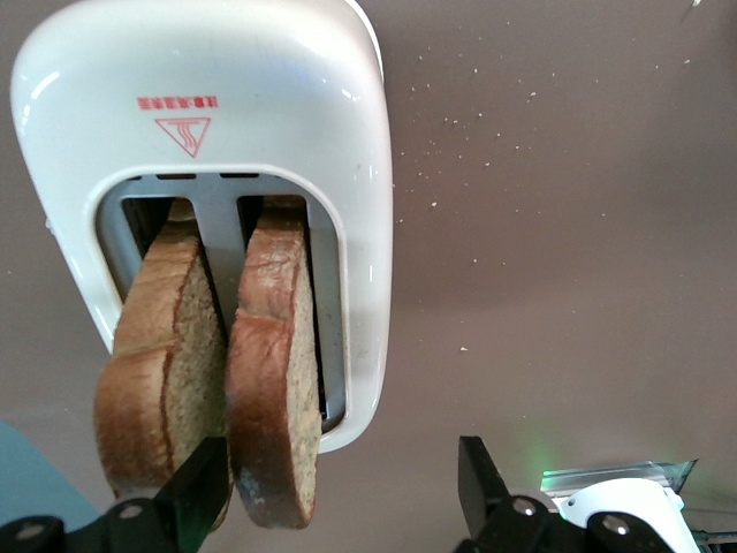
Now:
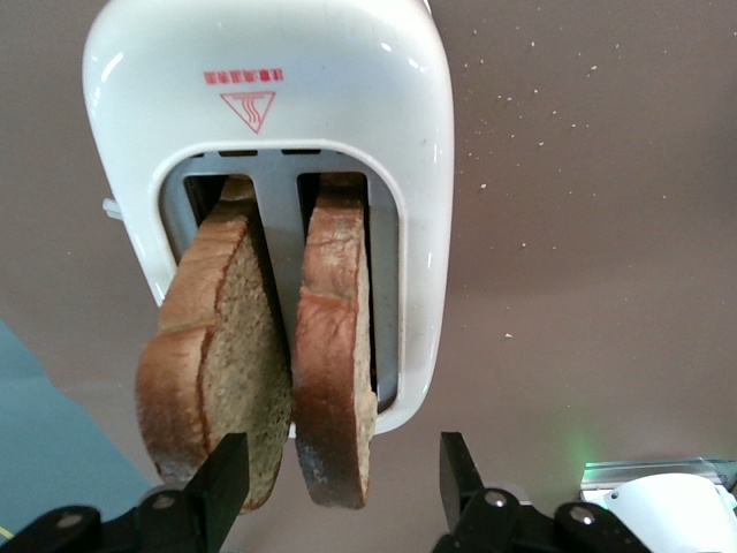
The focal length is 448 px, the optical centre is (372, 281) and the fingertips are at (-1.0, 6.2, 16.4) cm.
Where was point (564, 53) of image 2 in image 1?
[505, 80]
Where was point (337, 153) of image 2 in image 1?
[275, 177]
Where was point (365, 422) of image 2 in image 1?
[307, 441]
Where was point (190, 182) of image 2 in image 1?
[131, 204]
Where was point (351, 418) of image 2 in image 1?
[284, 438]
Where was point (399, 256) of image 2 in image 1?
[339, 276]
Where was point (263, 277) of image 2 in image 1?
[212, 297]
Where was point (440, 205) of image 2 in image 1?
[379, 227]
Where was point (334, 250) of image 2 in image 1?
[271, 272]
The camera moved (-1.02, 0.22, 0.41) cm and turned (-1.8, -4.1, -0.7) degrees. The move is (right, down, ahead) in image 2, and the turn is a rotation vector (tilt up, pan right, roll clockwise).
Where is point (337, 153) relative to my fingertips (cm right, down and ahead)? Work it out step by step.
In image 1: (275, 177)
Lens distortion: small
Without the rotation = (275, 177) rotated by (1.8, 4.1, 0.7) degrees = (309, 162)
Disparity in x = 309 − 337 = -28 px
Pixels from centre = 309 − 372 = -63 px
Depth = (focal length × move right − pixels from centre × move ahead) / disparity = (448 × (-1.02) − (-63) × 0.41) / (-28) = (-456.96 − (-25.83)) / (-28) = -431.13 / (-28) = 15.4 cm
Right of the camera = (x − centre x) × depth / focal length = (337 − 372) × 15.4 / 448 = -1.2 cm
Down from the camera = (y − centre y) × depth / focal length = (153 − 281) × 15.4 / 448 = -4.4 cm
Offset = (right, down, depth) − fingertips = (-1.2, -4.4, 15.4) − (-1.0, 6.2, 16.4) = (-0.2, -10.6, -1.0) cm
Would closing now pinch that exact spot? no
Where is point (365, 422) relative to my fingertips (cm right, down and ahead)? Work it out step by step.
In image 1: (307, 441)
Lens distortion: small
Without the rotation = (307, 441) rotated by (1.8, 4.1, 0.7) degrees = (338, 424)
Disparity in x = 338 − 365 = -27 px
Pixels from centre = 338 − 372 = -34 px
Depth = (focal length × move right − pixels from centre × move ahead) / disparity = (448 × (-1.02) − (-34) × 0.41) / (-27) = (-456.96 − (-13.94)) / (-27) = -443.02 / (-27) = 16.4 cm
Right of the camera = (x − centre x) × depth / focal length = (365 − 372) × 16.4 / 448 = -0.3 cm
Down from the camera = (y − centre y) × depth / focal length = (422 − 281) × 16.4 / 448 = 5.2 cm
Offset = (right, down, depth) − fingertips = (-0.3, 5.2, 16.4) − (-1.0, 6.2, 16.4) = (0.7, -1.0, 0.0) cm
Would closing now pinch that exact spot? maybe
